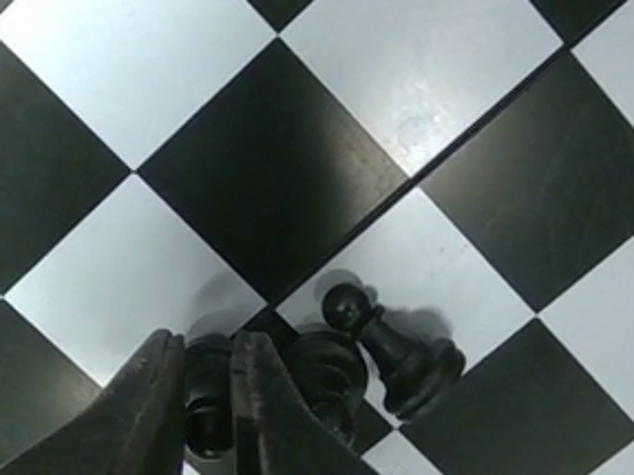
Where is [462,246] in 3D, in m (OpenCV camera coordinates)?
(0.024, 0.001, 0.160)

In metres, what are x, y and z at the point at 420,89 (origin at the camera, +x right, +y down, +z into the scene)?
(0.016, -0.023, 0.151)

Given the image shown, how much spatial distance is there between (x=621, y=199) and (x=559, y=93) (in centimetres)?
2.1

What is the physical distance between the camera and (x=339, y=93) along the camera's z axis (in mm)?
150

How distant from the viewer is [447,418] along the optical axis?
170 millimetres

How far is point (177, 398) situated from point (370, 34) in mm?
64

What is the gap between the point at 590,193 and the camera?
6.24 inches

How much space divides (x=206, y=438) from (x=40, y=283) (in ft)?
0.123

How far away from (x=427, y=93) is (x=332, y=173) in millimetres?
19

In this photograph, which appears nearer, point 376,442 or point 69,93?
point 69,93

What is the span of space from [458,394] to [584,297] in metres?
0.027

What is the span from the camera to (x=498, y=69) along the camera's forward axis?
151mm

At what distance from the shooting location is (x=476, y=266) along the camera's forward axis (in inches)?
6.33

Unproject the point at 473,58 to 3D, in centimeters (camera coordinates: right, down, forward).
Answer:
(2.4, -2.8, 15.0)

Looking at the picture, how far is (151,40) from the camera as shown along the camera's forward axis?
0.145 m

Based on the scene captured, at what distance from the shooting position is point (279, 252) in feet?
0.516

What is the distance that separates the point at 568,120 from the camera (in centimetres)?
15.4

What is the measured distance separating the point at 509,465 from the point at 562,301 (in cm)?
3.2

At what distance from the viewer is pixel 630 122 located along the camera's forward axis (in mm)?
155
